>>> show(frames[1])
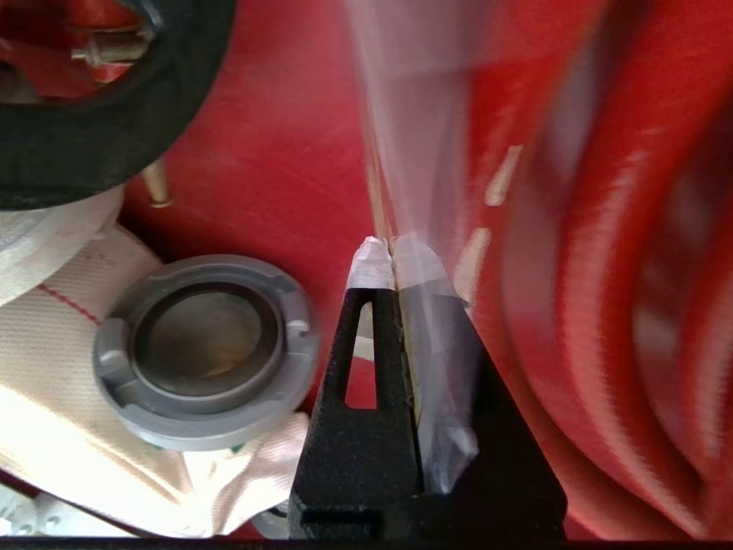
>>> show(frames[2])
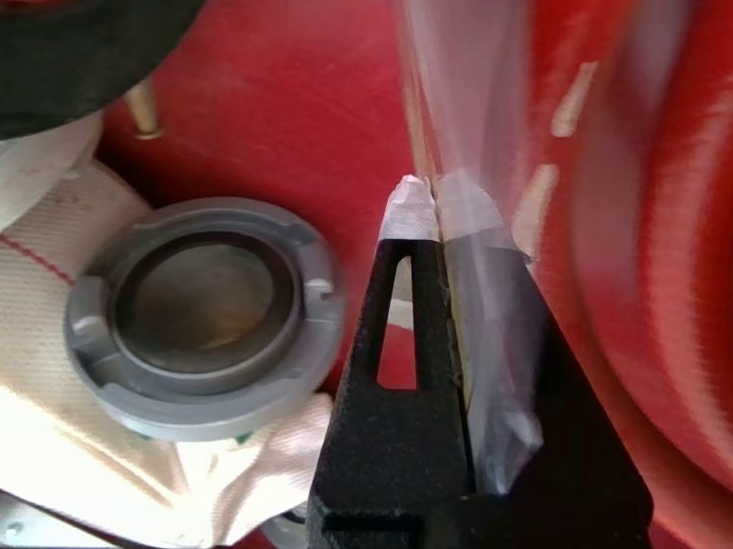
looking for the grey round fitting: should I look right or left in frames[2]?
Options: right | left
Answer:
left
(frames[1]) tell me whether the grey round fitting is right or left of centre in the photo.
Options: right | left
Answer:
left
